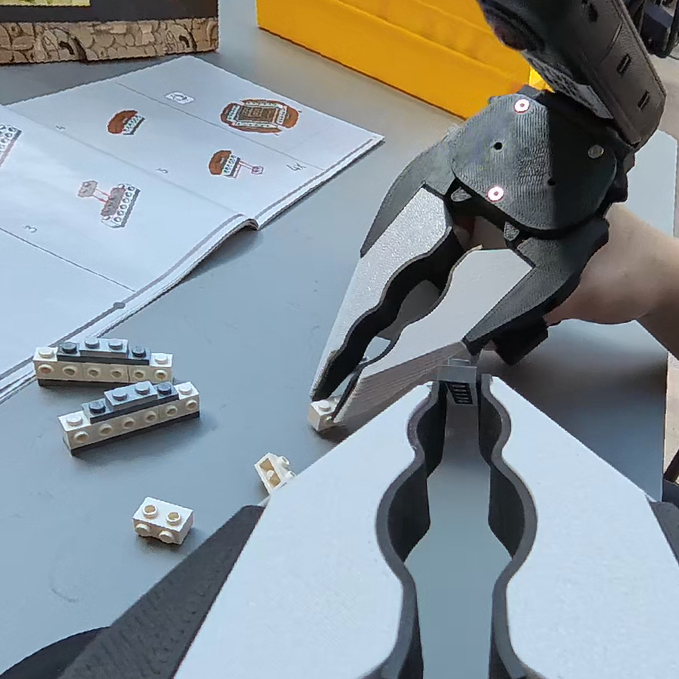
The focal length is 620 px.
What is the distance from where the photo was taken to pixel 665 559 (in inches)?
2.90

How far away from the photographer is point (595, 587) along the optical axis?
0.071 metres

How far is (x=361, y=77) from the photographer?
0.659m

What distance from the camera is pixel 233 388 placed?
289 mm

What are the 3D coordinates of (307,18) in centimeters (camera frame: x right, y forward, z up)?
(-1.7, 66.6, 29.2)

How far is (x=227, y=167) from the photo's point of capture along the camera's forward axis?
448 mm

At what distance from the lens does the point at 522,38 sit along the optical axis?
0.218 m

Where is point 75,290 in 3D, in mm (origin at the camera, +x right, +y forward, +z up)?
(-116, 326, 17)

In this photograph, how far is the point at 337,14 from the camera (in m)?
0.647

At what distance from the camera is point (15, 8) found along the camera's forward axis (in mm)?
496

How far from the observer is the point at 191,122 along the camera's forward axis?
498 millimetres
